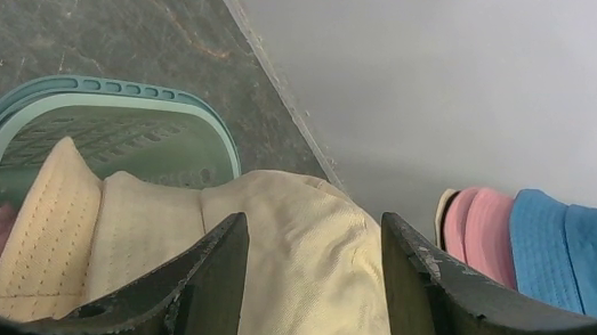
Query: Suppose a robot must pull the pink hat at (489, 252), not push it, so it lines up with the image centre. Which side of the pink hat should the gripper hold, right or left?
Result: left
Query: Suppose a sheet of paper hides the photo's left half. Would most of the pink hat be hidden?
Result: no
